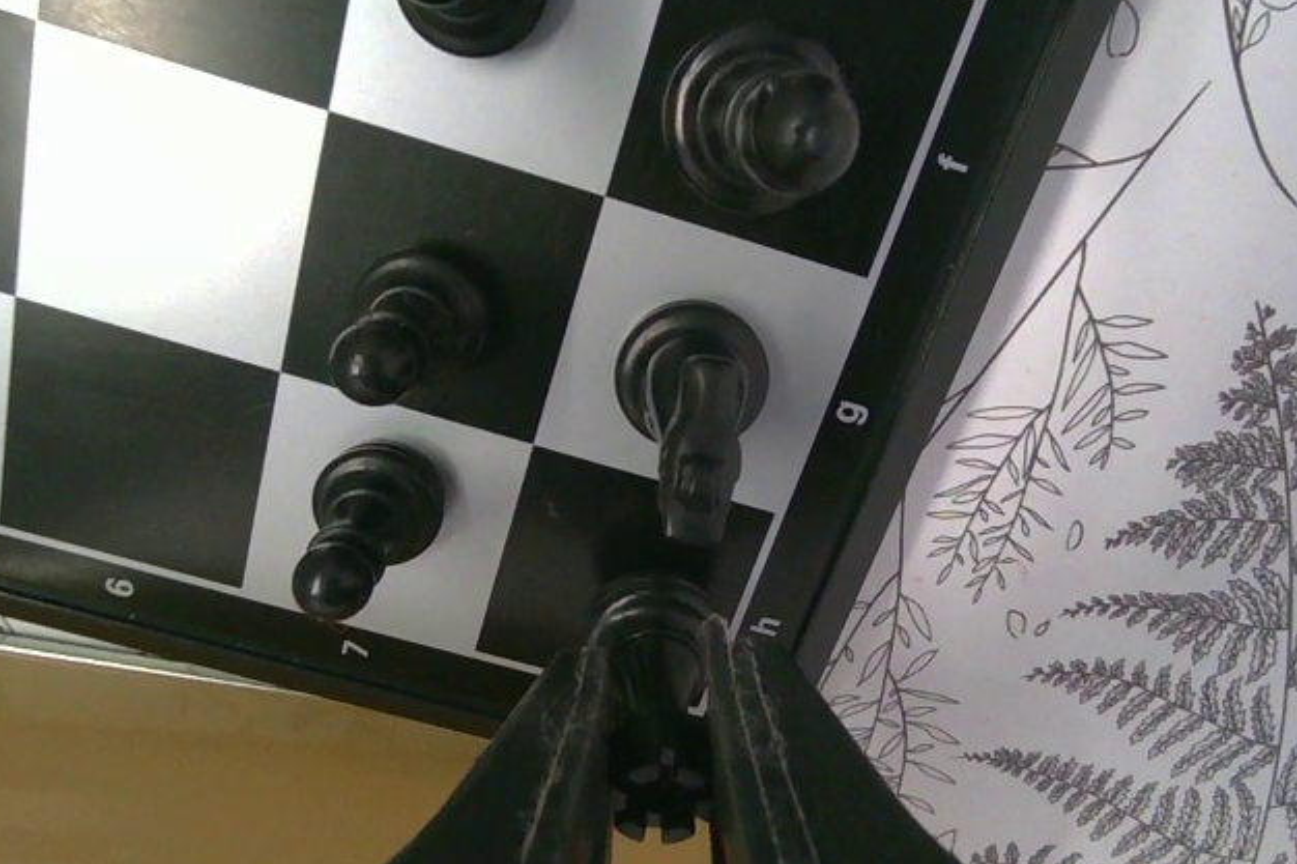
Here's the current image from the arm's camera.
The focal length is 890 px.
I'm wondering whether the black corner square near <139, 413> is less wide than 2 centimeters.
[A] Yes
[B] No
[B] No
